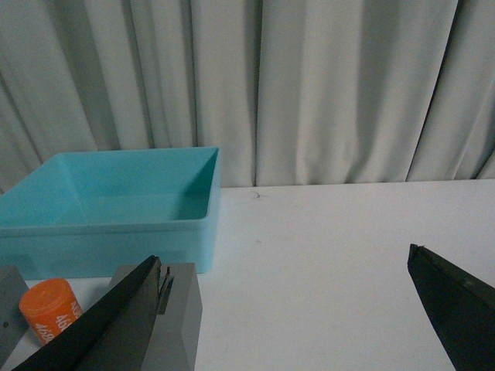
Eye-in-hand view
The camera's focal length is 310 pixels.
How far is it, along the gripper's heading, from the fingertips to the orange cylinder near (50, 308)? About 12.8 centimetres.
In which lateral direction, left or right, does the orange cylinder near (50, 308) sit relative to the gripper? Left.
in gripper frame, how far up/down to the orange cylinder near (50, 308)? Down 18.8 centimetres.
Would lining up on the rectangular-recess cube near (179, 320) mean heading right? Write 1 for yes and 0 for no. 0
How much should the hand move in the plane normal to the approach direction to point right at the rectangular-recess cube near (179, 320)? Left 7.2 centimetres, then down 18.1 centimetres.
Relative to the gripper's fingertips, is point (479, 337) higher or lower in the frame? Lower.
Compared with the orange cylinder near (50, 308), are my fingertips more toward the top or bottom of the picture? Top.
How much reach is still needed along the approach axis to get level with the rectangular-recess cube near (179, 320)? About 11.1 centimetres.
